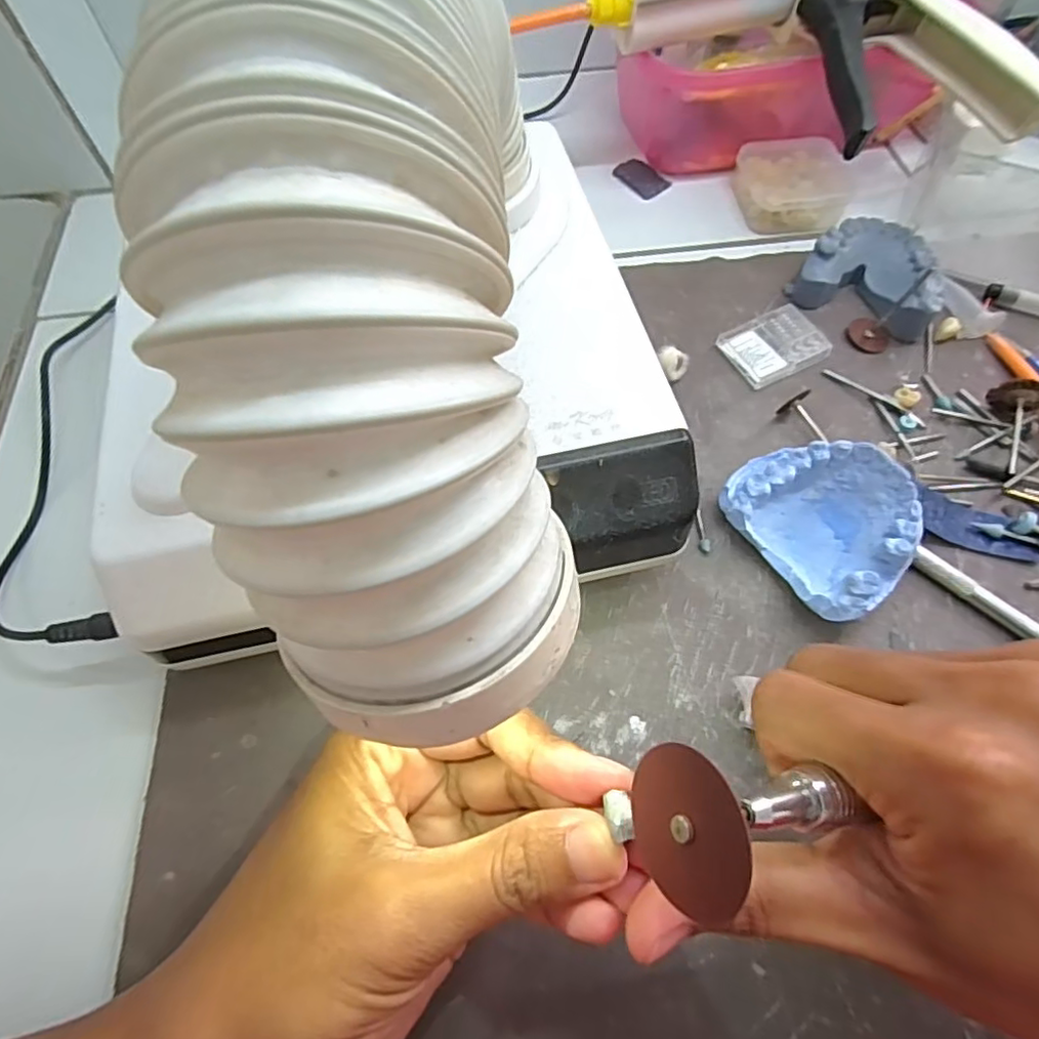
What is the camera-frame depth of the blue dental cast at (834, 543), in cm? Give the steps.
Edges: (749, 461), (881, 603)
Actual size across the line of sight: about 7.7 cm
Apparent size = sqrt((881 - 749)^2 + (603 - 461)^2) = 194 px
Focal length: about 610 px
Depth = focal length * actual size / apparent size = 610 * 7.7 / 194 = 24.2 cm
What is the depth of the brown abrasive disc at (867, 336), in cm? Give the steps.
Edges: (845, 336), (889, 336)
Actual size across the line of sight: about 2.2 cm
Apparent size = 889 - 845 = 44 px
Depth = focal length * actual size / apparent size = 610 * 2.2 / 44 = 30.5 cm
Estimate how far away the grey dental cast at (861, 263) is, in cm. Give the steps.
Edges: (805, 259), (942, 305)
Actual size across the line of sight: about 7.3 cm
Apparent size = sqrt((942 - 805)^2 + (305 - 259)^2) = 145 px
Depth = focal length * actual size / apparent size = 610 * 7.3 / 145 = 30.7 cm
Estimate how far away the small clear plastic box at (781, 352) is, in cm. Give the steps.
Edges: (732, 366), (816, 325)
Actual size across the line of sight: about 4.6 cm
Apparent size = sqrt((816 - 732)^2 + (366 - 325)^2) = 93 px
Depth = focal length * actual size / apparent size = 610 * 4.6 / 93 = 30.2 cm
